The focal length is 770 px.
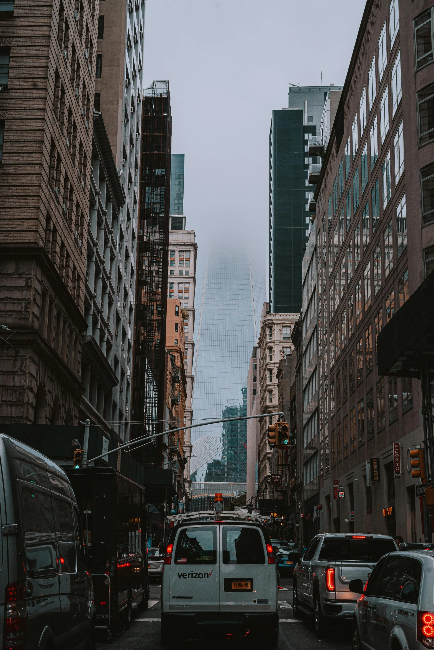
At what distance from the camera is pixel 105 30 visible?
61.9 meters

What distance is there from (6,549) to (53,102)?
31.0 m

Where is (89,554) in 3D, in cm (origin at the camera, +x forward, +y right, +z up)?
(1341, -220, -398)

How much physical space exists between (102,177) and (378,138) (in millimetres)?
18843

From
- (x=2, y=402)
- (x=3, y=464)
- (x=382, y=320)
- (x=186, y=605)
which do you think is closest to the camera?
(x=3, y=464)

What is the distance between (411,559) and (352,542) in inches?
283

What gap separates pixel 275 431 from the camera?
29.7m

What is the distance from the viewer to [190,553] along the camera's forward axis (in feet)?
43.4

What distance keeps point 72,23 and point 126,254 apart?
28.6m

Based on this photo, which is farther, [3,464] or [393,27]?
[393,27]

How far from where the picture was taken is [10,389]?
29.9m

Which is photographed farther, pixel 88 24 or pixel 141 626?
pixel 88 24

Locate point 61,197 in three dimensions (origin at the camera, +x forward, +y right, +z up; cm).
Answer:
(3688, -742, 609)

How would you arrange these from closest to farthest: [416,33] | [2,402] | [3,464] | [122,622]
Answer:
1. [3,464]
2. [122,622]
3. [2,402]
4. [416,33]

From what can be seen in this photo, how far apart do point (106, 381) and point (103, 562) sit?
4150 centimetres

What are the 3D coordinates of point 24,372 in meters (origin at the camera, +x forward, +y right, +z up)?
(30.14, -7.50, -1.87)

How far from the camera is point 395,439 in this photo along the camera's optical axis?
38.9 m

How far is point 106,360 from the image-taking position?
5053 centimetres

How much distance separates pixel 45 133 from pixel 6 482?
92.6 feet

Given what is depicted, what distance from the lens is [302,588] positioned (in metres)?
17.9

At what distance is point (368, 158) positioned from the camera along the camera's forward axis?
47.4 metres

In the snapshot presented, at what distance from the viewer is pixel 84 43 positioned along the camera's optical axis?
141ft

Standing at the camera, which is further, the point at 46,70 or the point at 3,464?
the point at 46,70
